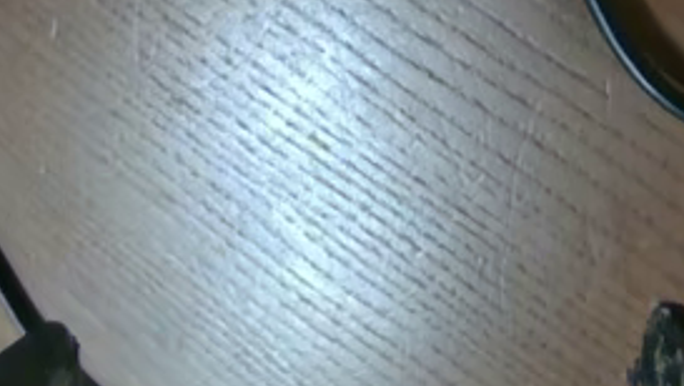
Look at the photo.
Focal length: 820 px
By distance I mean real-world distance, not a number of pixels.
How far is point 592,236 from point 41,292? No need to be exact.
They're about 15 cm apart.
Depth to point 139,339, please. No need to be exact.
I'd say 23 cm.
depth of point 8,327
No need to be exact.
About 25 cm from the camera.
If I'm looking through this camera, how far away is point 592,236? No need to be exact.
Maybe 16 cm.
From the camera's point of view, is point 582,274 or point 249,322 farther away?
Point 249,322 is more distant.
